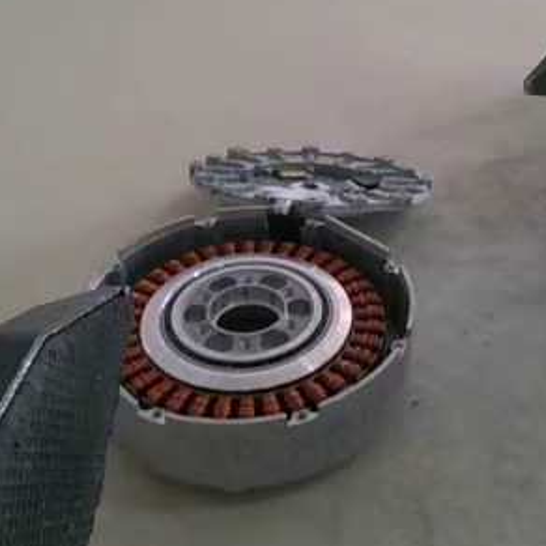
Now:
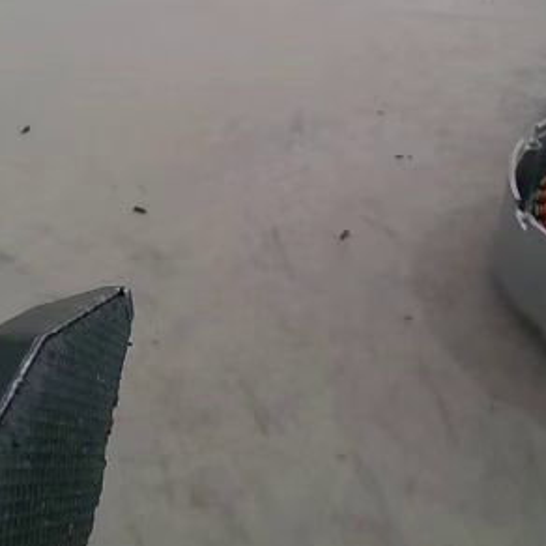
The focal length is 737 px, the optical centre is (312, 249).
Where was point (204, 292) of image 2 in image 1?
hidden
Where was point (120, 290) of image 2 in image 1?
on the gripper
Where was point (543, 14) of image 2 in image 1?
[409, 127]
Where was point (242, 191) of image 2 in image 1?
hidden
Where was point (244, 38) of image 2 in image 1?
[119, 176]
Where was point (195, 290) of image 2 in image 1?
hidden
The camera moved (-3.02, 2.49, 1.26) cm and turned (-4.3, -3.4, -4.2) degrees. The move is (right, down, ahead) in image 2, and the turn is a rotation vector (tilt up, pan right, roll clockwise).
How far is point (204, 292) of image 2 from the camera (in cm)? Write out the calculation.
Same point in image 1: hidden, so can't triangulate
Depth ≈ 16.7 cm
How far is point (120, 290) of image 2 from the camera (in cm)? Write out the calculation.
Same point in image 1: it moves with the camera, so can't triangulate
Depth ≈ 10.3 cm
